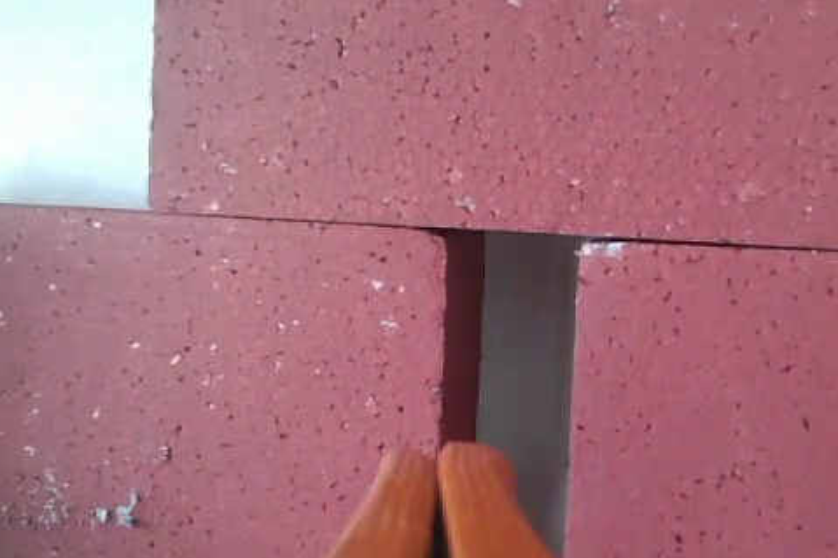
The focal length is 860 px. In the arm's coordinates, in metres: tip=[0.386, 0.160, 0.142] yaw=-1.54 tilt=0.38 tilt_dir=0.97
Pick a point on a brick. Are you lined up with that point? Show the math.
Brick: pixel (788, 490)
Where the gripper would land: (568, 353)
Error right in the image ≈ 0.055 m
Error up in the image ≈ -0.030 m
Image right, in the arm's axes = (cos(yaw), sin(yaw)) = (cos(-1.54), sin(-1.54)) = (0.031, -1.000)
Image up, in the arm's axes = (-sin(yaw), cos(yaw)) = (1.000, 0.031)
Move = error right · image right + error up · image up = 0.055 · (0.031, -1.000) + (-0.030) · (1.000, 0.031) = (-0.028, -0.056) m
Goal = tip + move = (0.386, 0.160) + (-0.028, -0.056) = (0.358, 0.104) m
Distance to move = √((-0.028)² + (-0.056)²) = 0.063 m
Lined up (within 0.02 m)? 0.063 ≥ 0.02, so no
